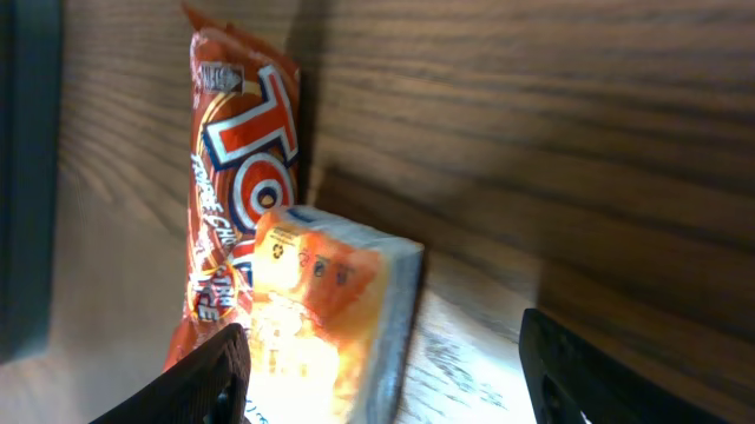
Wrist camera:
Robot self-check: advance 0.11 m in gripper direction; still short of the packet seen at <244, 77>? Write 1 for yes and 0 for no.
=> 0
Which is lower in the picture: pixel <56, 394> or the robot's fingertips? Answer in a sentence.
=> Pixel <56, 394> is lower in the picture.
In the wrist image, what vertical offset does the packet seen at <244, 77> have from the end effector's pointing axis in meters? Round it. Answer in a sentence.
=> For the arm to point straight at the packet seen at <244, 77>, its up/down shift in the gripper's own frame is 0.06 m up.
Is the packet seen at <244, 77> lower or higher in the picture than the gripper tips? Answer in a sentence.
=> The packet seen at <244, 77> is higher in the picture.
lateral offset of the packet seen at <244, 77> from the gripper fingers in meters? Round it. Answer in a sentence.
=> The sideways correction needed to align the end effector with the packet seen at <244, 77> is 0.04 m left.
